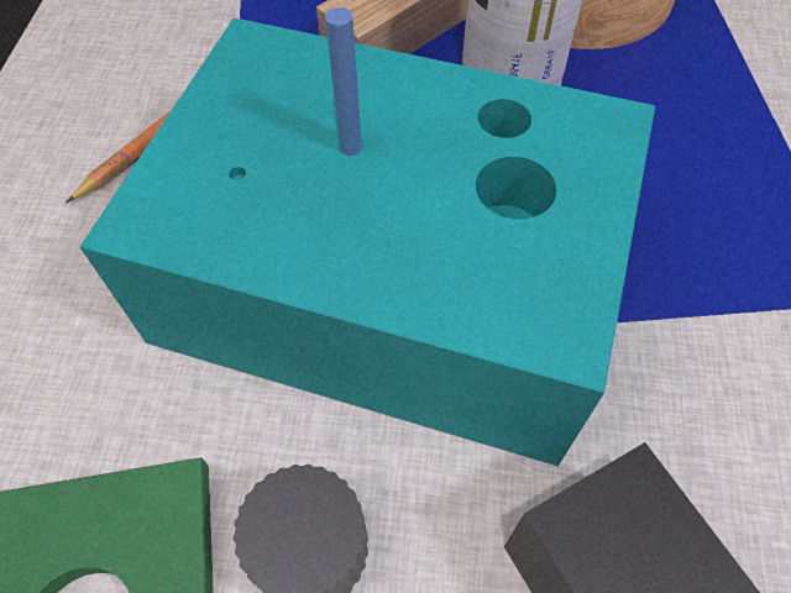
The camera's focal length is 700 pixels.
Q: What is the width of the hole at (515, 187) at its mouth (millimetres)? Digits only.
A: 28
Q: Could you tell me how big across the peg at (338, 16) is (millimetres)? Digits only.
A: 8
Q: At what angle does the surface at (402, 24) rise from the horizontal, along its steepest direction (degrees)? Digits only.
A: 90
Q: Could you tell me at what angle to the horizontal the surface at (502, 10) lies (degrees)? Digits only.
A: 90
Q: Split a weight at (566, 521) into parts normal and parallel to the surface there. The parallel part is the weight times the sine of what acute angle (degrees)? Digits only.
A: 0
